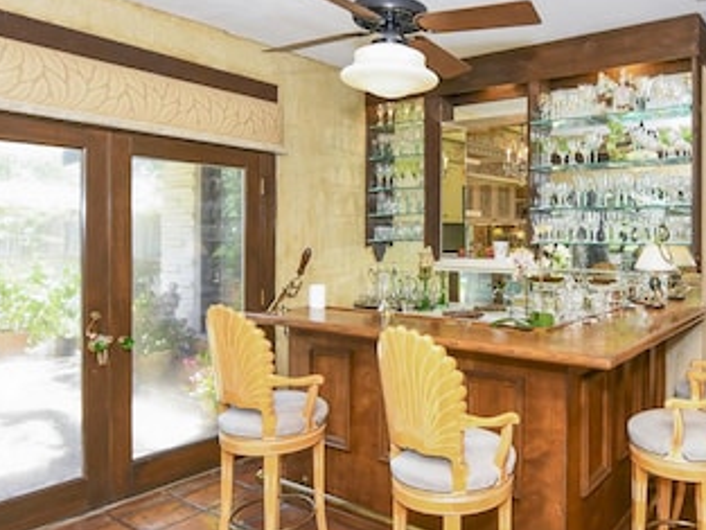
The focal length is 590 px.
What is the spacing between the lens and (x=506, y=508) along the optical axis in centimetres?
211

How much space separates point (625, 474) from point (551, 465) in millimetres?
706

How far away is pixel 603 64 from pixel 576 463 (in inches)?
98.2

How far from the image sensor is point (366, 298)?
3.78 metres

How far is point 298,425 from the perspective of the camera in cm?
277

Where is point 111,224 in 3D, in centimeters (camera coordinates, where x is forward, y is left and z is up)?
(375, 128, 24)

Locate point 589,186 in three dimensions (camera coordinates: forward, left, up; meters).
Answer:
(3.82, -1.64, 0.55)

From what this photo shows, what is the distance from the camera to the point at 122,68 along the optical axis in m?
3.66

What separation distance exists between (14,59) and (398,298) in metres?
2.20

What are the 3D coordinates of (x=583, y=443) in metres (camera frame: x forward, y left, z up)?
(2.34, -0.96, -0.74)

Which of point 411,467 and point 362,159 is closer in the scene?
point 411,467

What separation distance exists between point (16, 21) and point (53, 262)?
123cm

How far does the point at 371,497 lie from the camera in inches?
122

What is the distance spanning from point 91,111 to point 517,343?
2.61 meters

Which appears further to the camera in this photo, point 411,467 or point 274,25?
point 274,25

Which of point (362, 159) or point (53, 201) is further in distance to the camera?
point (362, 159)

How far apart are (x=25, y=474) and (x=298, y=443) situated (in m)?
1.67

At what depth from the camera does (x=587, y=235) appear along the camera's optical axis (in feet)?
12.5

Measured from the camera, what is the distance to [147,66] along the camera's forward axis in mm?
3765

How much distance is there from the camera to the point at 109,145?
12.1 ft

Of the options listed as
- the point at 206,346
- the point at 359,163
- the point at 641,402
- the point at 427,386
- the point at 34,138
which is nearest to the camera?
the point at 427,386

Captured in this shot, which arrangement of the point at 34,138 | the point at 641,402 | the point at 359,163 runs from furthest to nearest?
the point at 359,163 → the point at 34,138 → the point at 641,402

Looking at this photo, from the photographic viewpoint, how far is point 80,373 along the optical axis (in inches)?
146
